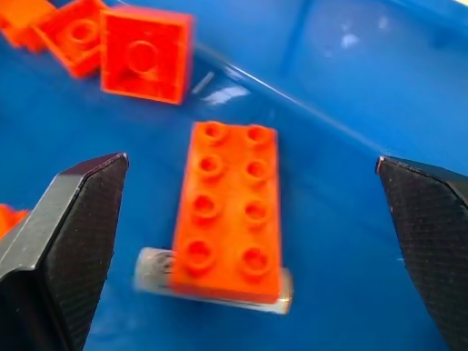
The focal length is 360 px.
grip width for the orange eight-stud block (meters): 0.033
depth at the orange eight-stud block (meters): 0.120
